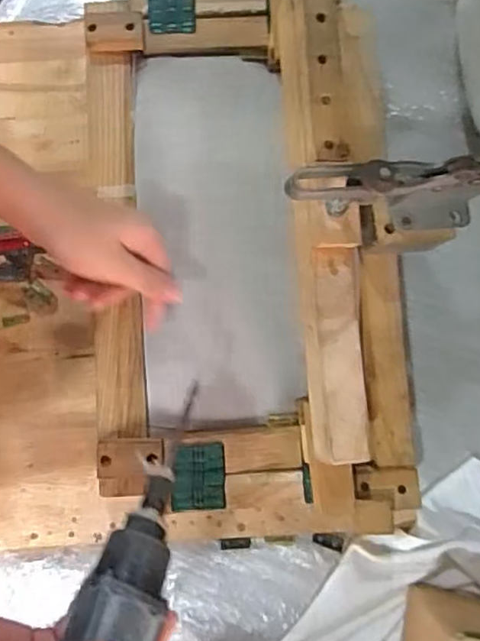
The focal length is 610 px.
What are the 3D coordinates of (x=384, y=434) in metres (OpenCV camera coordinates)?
(0.127, 0.098, 0.573)

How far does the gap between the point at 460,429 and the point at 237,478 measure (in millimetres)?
234

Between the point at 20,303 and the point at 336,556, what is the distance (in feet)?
1.28

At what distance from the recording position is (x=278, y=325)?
1.850 feet

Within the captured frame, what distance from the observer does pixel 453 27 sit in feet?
2.17

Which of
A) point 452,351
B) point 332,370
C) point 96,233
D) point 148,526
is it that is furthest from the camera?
point 452,351

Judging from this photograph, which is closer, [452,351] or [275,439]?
[275,439]

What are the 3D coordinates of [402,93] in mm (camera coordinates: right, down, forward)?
(179, -251, 669)

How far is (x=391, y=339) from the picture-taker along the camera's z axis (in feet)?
1.91

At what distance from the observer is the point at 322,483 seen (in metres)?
0.56

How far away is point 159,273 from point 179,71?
23.2 centimetres

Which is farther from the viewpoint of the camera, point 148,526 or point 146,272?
point 146,272

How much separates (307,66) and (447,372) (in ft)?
1.10

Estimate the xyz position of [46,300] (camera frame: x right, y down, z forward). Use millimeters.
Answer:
(-195, -20, 604)

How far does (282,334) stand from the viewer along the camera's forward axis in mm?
565

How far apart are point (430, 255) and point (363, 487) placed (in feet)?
0.79

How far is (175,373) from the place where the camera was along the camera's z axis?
555 millimetres

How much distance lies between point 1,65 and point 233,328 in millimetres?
379

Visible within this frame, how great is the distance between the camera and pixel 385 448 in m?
0.57

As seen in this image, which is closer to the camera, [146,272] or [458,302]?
[146,272]

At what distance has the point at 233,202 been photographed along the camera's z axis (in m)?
0.57

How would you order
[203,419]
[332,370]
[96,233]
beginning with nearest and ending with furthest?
1. [96,233]
2. [332,370]
3. [203,419]

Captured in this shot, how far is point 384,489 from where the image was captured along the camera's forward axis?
0.57 metres
